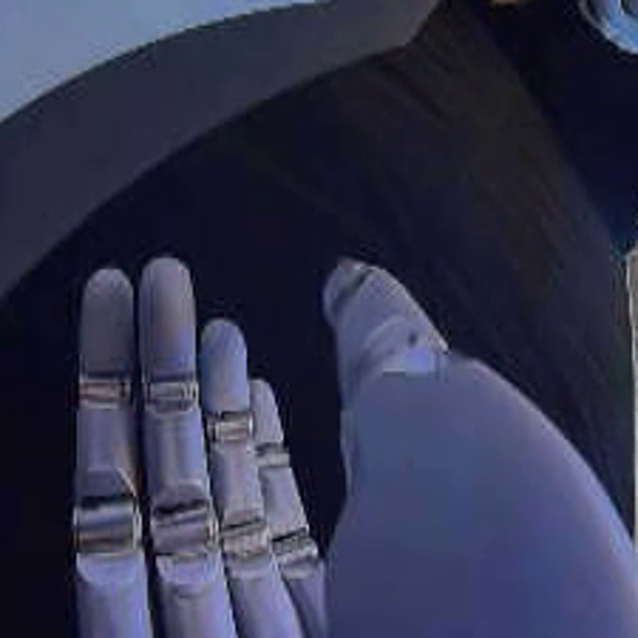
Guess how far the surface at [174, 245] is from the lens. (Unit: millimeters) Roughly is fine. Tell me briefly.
About 324 mm.
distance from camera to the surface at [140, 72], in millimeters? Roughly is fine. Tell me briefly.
Estimated at 229 mm.
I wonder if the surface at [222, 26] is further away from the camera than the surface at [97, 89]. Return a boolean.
True
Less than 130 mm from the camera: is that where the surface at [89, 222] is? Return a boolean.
False
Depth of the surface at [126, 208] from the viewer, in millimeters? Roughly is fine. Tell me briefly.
Close to 308 mm.
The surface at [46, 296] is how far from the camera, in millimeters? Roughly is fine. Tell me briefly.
Around 251 mm.
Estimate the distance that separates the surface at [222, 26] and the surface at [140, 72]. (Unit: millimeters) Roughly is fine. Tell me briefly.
Roughly 72 mm in a straight line.
